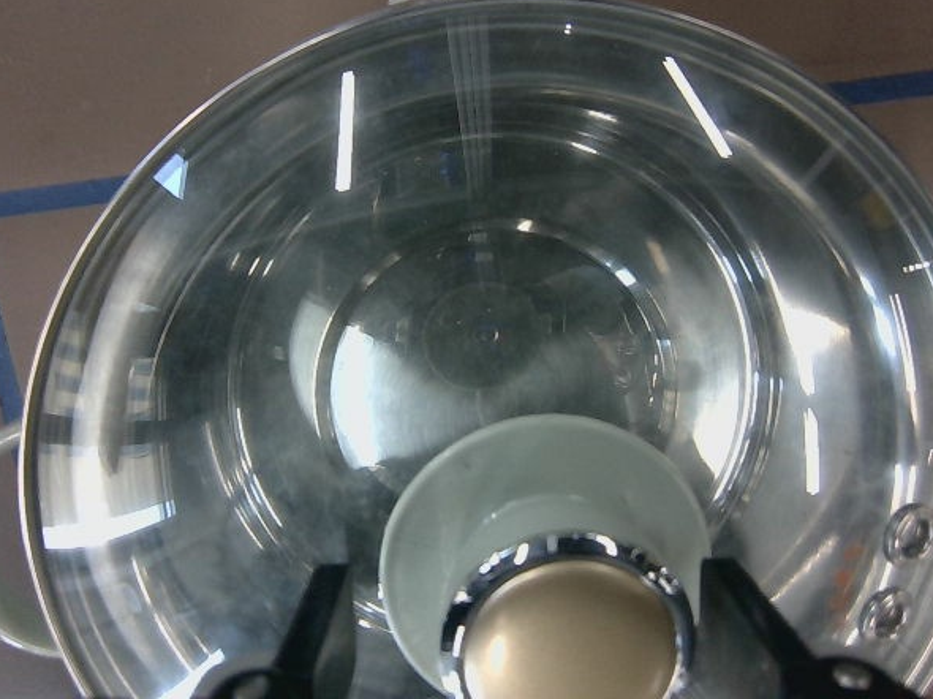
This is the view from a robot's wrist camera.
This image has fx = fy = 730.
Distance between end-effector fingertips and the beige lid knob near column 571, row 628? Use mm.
About 40 mm straight-line.
